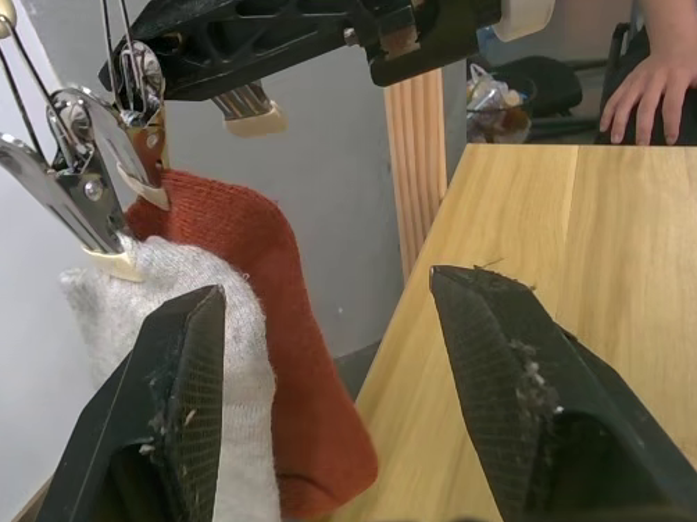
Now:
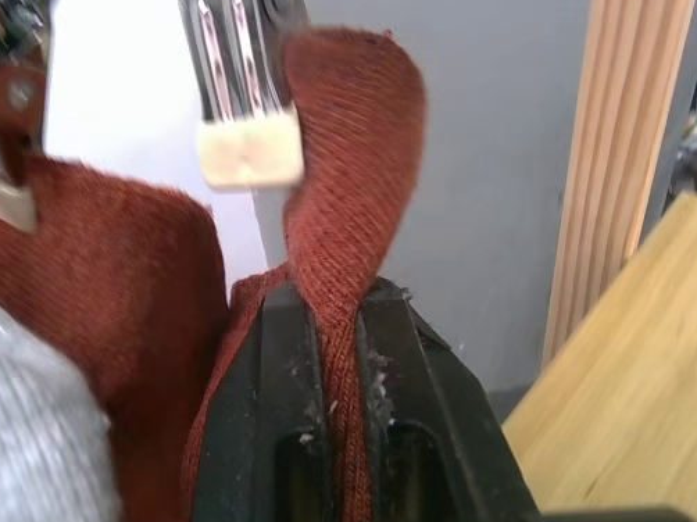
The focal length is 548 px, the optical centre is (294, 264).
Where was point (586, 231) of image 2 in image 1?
[411, 183]
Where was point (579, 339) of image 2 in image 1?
[424, 256]
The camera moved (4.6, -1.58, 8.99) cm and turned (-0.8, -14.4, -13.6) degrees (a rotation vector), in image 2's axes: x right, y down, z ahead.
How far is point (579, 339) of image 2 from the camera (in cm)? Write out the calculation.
Same point in image 1: (424, 256)
Lens distortion: small
Without the rotation = (424, 256) rotated by (0.8, 14.4, 13.6) degrees = (580, 298)
Shift in y = 298 - 339 = -41 px
Pixels from centre = 298 - 264 = 34 px
Depth = (focal length · move down - pixels from centre · move ahead) / shift = (548 · (-1.58) - 34 · 8.99) / (-41) = (-865.84 - 305.66) / (-41) = -1171.5 / (-41) = 28.6 cm
